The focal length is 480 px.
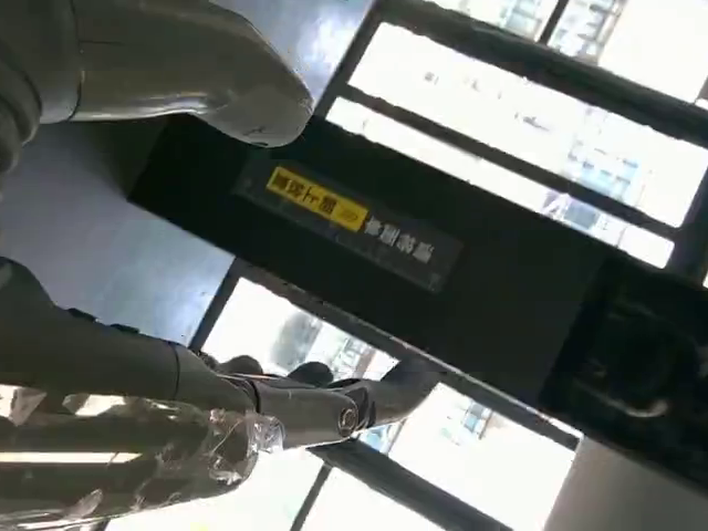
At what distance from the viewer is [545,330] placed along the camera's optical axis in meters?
0.393

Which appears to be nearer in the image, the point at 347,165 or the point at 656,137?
the point at 347,165

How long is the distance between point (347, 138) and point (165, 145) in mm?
173

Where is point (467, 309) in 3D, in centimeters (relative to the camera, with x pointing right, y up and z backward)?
(9.2, -3.6, -40.1)

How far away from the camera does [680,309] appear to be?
1.266 ft

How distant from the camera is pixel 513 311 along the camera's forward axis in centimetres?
39.7

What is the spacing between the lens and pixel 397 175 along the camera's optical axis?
0.419m

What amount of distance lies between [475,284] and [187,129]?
0.295 m

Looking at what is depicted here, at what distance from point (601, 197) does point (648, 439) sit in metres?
1.894

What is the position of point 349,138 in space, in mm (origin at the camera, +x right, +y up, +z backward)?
(-5, 112, -427)

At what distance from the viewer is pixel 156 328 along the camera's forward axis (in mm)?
637

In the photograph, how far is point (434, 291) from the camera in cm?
40.5

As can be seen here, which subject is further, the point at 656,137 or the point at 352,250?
the point at 656,137

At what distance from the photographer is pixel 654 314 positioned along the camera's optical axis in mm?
387

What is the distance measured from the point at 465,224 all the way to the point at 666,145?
2042 millimetres

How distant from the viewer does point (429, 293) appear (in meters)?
0.405

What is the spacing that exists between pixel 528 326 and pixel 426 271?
0.299ft

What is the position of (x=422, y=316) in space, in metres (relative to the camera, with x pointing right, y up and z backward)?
(0.056, -0.043, -0.404)

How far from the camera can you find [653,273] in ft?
1.282

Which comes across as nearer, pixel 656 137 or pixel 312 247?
pixel 312 247

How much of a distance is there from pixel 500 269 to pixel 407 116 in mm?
1994
